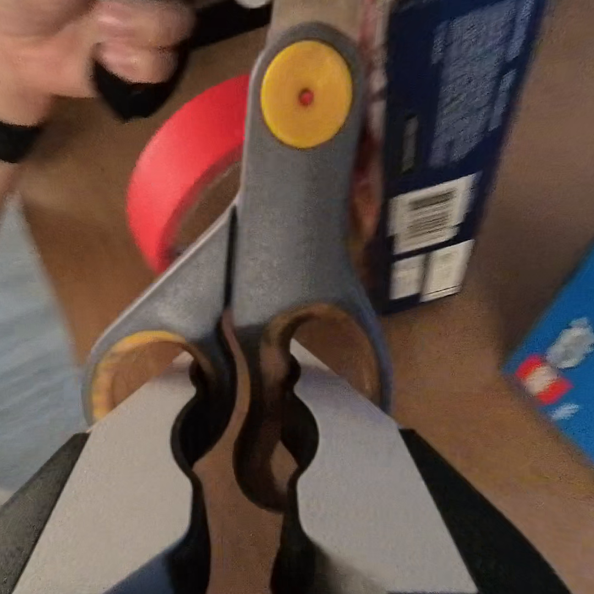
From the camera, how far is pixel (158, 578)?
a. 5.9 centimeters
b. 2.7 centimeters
a.
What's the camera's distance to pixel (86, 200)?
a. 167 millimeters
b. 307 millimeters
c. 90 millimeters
b.
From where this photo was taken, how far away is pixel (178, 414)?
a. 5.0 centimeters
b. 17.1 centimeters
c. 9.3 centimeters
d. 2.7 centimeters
c.
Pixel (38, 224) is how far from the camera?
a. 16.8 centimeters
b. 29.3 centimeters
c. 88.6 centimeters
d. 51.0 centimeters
b.
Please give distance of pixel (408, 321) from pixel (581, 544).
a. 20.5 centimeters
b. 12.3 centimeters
b.
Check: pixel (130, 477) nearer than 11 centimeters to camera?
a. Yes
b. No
a.
